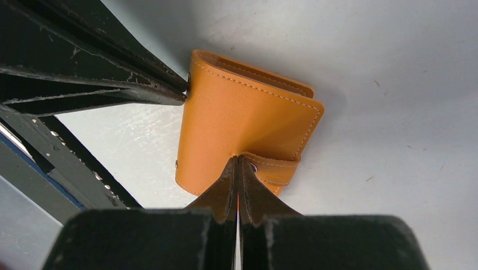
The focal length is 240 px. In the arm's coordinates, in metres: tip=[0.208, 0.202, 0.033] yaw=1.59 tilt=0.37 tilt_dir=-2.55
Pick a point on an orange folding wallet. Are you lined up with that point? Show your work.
Orange folding wallet: at (253, 115)
Spot straight below the gripper: (246, 140)
Gap right in the image ≈ 0.008 m
Gap up in the image ≈ 0.033 m
Image right, in the arm's axes = (cos(yaw), sin(yaw)) = (cos(1.59), sin(1.59)) = (-0.019, 1.000)
Image up, in the arm's axes = (-sin(yaw), cos(yaw)) = (-1.000, -0.019)
Move = gap right × image right + gap up × image up = 0.008 × (-0.019, 1.000) + 0.033 × (-1.000, -0.019) = (-0.033, 0.007) m
New position = tip + move = (0.208, 0.202) + (-0.033, 0.007) = (0.175, 0.209) m
Distance to move = √((-0.033)² + 0.007²) = 0.034 m
Lined up (within 0.02 m)? 0.034 ≥ 0.02, so no
